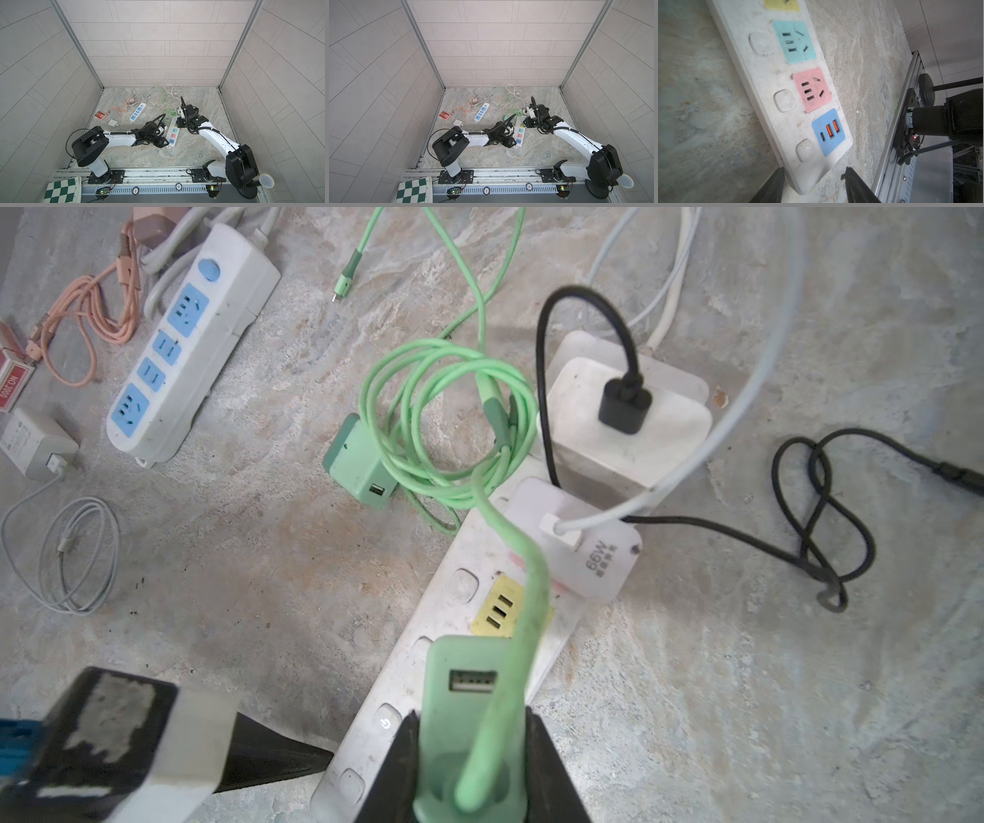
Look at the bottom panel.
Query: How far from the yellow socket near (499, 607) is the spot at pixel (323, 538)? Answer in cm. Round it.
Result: ~15 cm
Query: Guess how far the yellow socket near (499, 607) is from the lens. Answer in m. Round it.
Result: It's about 0.19 m away.
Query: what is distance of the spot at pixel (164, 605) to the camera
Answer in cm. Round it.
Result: The spot at pixel (164, 605) sits about 30 cm away.
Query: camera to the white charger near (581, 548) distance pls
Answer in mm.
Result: Approximately 131 mm.
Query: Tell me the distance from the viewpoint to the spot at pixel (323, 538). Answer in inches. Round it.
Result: Maybe 10 in.
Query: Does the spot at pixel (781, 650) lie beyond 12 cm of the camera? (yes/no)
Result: yes
